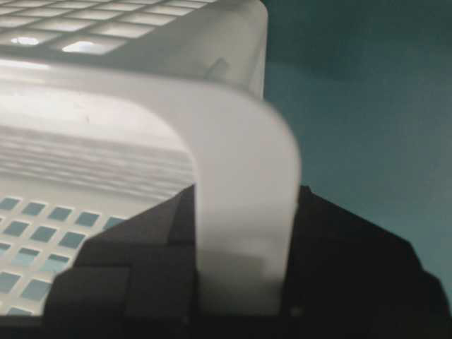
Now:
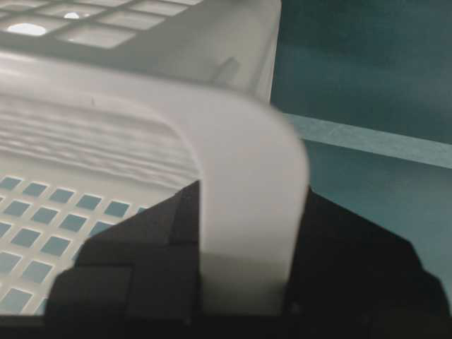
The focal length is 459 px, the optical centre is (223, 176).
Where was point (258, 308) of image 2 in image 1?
moved
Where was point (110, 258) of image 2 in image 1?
on the gripper
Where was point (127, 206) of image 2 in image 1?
out of view
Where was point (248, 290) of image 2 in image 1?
moved
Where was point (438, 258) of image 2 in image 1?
out of view
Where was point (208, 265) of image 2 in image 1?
moved
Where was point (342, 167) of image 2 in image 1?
out of view
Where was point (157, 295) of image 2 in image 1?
on the gripper
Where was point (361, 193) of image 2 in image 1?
out of view
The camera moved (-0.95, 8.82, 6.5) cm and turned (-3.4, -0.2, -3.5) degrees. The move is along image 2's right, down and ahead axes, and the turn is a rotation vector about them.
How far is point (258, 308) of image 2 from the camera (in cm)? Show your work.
Same point in image 1: it moved, so can't triangulate
Depth by eye ≈ 9.4 cm
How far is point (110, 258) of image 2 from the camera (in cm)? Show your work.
Same point in image 1: it moves with the camera, so can't triangulate
Depth by eye ≈ 8.9 cm
